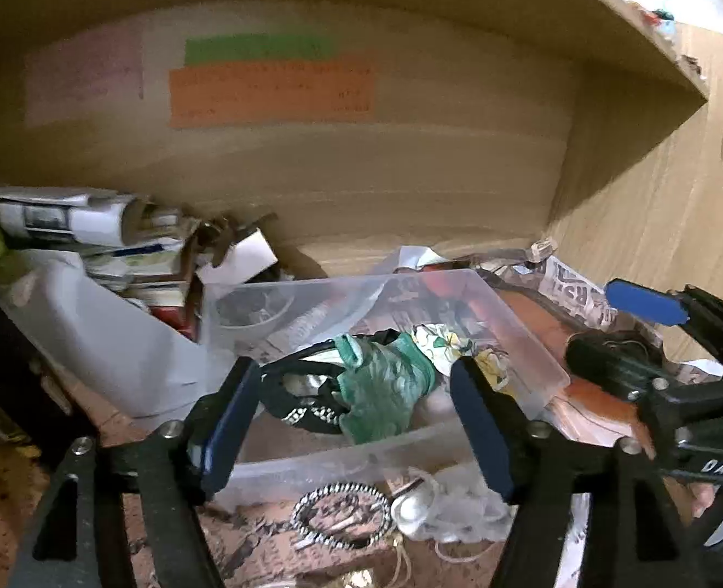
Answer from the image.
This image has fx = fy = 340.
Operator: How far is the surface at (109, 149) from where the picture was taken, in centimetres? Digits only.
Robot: 23.9
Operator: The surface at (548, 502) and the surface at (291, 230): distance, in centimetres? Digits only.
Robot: 35.3
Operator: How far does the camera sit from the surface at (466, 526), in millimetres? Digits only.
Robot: 167
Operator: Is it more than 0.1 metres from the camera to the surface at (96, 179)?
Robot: yes
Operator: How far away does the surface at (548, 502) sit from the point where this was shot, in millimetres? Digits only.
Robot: 50
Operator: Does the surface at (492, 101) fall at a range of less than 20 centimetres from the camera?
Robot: no
